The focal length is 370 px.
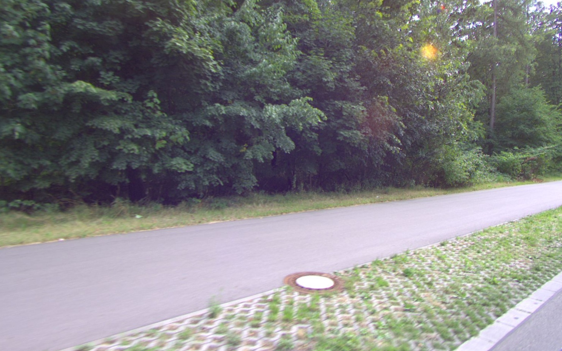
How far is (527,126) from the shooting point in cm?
2981

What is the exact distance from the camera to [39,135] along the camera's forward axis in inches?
325

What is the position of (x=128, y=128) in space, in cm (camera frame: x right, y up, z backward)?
(-361, 108, -879)

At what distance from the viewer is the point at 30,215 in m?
7.71

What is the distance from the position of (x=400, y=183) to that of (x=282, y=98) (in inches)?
304

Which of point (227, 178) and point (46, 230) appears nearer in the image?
point (46, 230)

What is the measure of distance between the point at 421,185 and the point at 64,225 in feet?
45.8

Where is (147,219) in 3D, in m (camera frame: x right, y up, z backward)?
(-2.86, -0.90, -8.02)

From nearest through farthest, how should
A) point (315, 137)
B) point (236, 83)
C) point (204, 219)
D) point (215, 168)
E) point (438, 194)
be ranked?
point (204, 219), point (215, 168), point (236, 83), point (315, 137), point (438, 194)

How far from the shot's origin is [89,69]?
10.3 meters

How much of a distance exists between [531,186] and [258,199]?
55.3 feet

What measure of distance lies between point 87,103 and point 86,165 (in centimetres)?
288

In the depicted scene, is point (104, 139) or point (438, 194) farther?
point (438, 194)

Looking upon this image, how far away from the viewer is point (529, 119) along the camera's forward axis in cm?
3005

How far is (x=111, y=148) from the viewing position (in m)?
8.93

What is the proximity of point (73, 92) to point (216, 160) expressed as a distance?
378 cm

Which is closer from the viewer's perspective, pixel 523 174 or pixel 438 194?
pixel 438 194

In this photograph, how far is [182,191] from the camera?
396 inches

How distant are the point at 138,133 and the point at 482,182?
18452 millimetres

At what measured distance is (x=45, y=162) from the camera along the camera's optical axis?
8.32 metres

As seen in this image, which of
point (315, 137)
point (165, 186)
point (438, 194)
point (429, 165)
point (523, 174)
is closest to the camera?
point (165, 186)

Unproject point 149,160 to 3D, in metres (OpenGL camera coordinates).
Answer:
(-3.28, 0.37, -9.28)

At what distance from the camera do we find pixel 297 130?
1188 cm
